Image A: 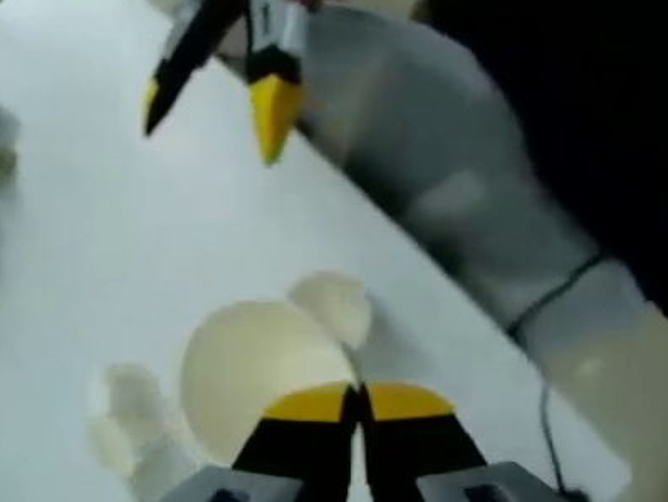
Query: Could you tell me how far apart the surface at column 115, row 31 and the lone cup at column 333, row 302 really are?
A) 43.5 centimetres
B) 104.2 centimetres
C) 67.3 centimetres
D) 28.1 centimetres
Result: C
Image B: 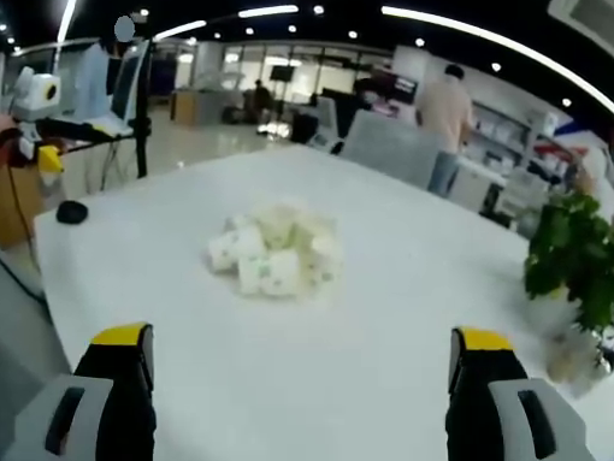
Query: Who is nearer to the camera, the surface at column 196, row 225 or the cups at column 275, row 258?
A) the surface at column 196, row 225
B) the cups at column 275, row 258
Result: B
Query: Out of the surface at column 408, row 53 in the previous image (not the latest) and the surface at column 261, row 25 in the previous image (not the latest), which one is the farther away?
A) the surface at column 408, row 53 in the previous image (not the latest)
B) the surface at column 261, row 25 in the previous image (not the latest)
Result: A
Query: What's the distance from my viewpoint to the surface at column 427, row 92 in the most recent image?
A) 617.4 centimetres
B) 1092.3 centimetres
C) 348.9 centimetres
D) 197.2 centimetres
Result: D
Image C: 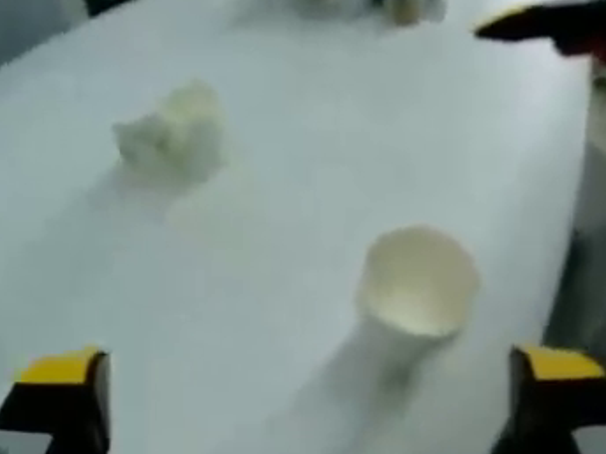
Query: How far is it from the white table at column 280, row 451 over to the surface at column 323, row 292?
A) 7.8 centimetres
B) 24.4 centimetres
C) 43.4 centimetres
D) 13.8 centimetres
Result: D
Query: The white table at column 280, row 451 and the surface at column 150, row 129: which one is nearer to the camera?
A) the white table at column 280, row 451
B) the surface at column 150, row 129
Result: A
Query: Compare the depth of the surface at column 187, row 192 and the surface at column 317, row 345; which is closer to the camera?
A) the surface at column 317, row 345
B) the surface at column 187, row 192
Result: A
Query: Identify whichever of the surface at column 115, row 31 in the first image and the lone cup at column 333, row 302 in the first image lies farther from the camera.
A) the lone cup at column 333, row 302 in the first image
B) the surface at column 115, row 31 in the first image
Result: B
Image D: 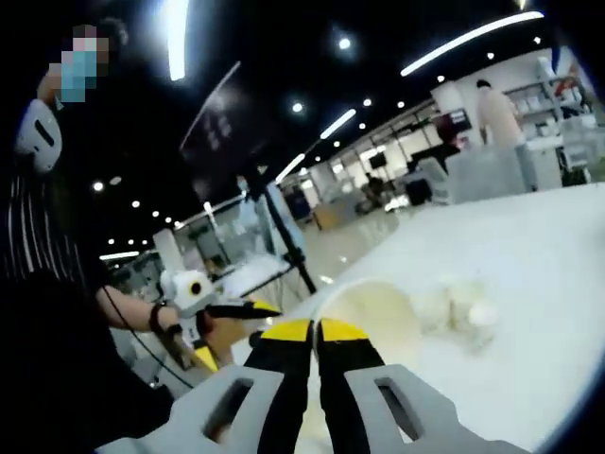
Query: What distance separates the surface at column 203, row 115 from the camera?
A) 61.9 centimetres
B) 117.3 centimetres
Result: A
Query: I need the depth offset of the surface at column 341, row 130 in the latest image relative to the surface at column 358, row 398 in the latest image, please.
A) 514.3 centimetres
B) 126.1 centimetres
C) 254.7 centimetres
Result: A
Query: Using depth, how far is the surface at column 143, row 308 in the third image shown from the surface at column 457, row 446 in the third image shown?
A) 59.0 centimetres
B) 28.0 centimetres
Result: B
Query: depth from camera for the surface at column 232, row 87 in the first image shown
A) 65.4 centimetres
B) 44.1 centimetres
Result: B
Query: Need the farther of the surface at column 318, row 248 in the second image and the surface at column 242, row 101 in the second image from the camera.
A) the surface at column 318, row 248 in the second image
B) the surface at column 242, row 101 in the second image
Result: B
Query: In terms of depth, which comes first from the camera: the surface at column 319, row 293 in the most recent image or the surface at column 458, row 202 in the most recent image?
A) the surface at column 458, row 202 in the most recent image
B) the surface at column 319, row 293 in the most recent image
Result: B
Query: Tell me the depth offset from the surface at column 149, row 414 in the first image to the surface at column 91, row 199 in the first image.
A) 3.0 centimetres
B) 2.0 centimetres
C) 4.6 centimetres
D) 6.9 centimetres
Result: D
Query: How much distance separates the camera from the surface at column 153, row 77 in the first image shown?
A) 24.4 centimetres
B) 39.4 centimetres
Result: A
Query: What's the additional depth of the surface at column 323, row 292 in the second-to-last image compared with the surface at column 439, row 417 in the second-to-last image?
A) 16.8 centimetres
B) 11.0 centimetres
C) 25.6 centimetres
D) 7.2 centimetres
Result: D
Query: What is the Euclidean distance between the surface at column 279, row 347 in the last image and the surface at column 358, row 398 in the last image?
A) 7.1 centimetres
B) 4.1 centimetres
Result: B
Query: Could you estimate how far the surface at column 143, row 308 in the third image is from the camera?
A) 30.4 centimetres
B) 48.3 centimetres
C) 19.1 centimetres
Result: A
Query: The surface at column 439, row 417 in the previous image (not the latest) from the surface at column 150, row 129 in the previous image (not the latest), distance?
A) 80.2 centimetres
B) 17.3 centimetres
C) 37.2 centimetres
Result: C
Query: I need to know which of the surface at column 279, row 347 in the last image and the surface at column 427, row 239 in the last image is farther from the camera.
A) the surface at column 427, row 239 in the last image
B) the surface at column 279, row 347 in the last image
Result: A
